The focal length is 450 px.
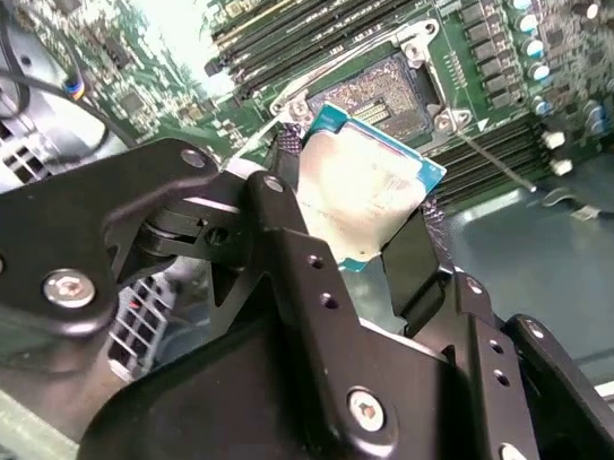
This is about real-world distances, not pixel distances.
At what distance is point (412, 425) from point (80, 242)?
0.195 feet

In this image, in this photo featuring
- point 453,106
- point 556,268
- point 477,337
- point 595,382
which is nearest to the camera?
point 477,337

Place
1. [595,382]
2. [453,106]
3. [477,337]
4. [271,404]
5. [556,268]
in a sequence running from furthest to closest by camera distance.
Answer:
[453,106] > [556,268] > [595,382] > [477,337] > [271,404]

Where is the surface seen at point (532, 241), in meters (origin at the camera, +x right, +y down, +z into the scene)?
(0.129, 0.006, 0.254)

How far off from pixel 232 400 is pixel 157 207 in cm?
4.5

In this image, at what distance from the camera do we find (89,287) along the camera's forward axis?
0.064 metres

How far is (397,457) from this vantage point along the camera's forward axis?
0.213ft

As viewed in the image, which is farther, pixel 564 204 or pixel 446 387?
pixel 564 204

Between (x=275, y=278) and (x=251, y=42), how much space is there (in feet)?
0.624

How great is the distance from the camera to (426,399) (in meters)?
0.079

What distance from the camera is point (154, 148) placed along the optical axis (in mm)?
100

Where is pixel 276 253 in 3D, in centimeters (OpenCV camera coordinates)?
(-0.6, 0.5, 8.6)

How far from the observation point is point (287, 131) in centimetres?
13.8

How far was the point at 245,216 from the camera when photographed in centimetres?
10.5

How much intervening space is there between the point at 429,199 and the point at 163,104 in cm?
18.1

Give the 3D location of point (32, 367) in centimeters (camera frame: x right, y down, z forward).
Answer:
(-3.6, 1.8, 6.0)

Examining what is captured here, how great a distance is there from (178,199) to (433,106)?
0.654 ft

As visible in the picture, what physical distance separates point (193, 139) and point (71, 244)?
22.0 centimetres

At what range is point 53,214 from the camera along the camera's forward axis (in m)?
0.072

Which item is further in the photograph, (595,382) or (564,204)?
(564,204)

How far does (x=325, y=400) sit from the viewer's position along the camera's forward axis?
0.199ft

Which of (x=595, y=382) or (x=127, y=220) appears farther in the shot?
(x=595, y=382)

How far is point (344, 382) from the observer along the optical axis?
64mm
